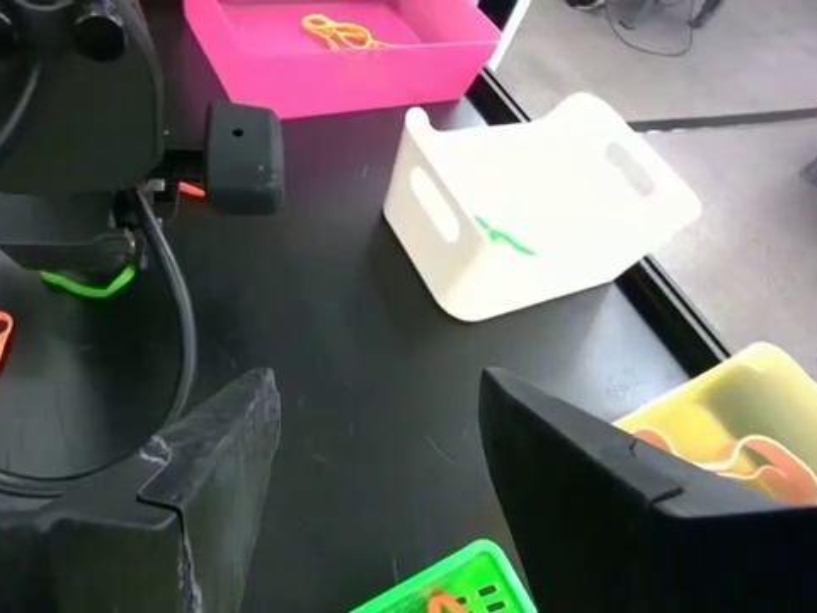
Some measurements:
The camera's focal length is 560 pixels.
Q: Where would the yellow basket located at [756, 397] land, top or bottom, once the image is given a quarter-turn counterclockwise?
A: Top.
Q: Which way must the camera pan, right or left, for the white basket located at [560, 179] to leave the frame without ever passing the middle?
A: Left.
